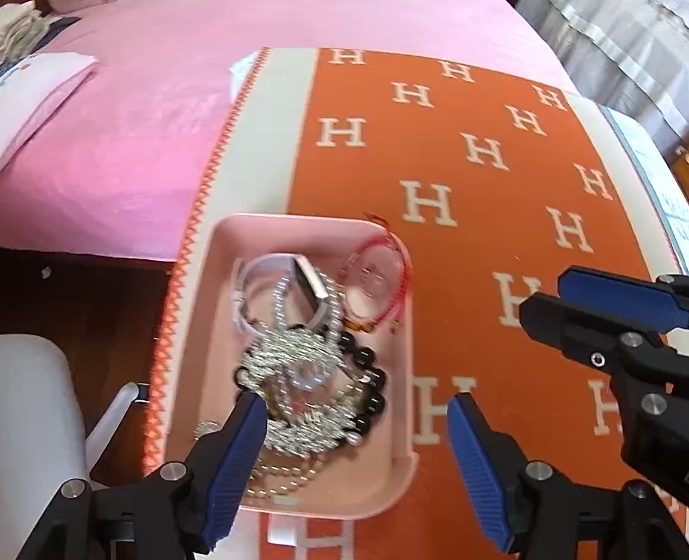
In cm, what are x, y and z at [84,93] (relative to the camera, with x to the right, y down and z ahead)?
(-60.0, -43.4, 60.5)

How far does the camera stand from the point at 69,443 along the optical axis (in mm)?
364

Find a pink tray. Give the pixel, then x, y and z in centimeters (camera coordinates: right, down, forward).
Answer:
(212,341), at (-9.1, 4.1, 24.1)

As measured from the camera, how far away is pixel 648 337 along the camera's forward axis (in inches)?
3.14

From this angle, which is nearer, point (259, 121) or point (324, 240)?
point (324, 240)

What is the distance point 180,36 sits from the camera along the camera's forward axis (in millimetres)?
725

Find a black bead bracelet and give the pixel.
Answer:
(374, 383)

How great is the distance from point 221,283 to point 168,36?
882mm

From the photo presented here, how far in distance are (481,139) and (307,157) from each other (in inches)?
7.68

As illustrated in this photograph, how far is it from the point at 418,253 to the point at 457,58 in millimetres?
689

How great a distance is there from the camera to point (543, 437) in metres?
0.222

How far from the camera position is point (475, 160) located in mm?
351

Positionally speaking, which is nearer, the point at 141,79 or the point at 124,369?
the point at 141,79

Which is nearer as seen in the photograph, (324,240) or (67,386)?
(324,240)

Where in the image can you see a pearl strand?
[279,475]

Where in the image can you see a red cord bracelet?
(380, 276)

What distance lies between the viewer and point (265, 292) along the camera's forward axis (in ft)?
0.860

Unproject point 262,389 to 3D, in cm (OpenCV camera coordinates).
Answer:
(-4.9, 6.5, 20.8)

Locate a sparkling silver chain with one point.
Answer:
(293, 370)

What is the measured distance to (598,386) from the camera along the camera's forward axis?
24.2 centimetres

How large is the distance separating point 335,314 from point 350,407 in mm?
60

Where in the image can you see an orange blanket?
(487, 256)

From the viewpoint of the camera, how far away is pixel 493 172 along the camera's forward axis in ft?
1.129
